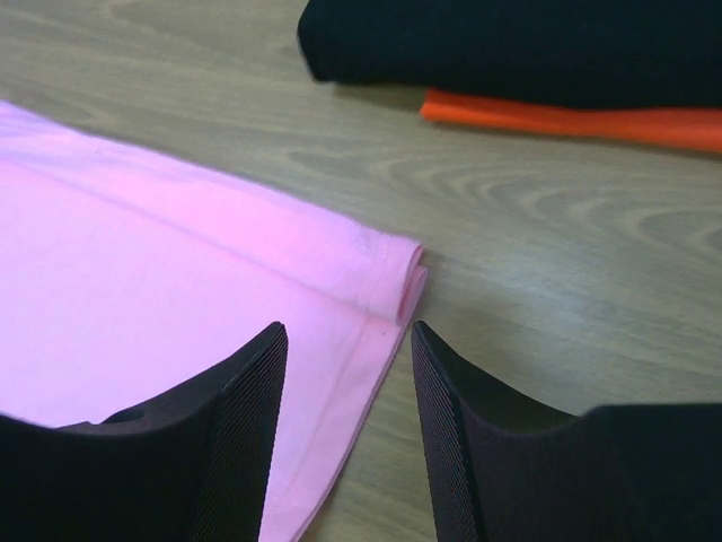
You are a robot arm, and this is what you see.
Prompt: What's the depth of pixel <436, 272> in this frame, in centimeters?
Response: That's 21.9 cm.

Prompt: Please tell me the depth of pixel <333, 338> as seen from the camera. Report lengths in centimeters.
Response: 22.3 cm.

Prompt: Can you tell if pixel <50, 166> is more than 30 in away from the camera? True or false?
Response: false

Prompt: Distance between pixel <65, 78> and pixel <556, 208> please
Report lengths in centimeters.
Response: I get 32.0 cm.

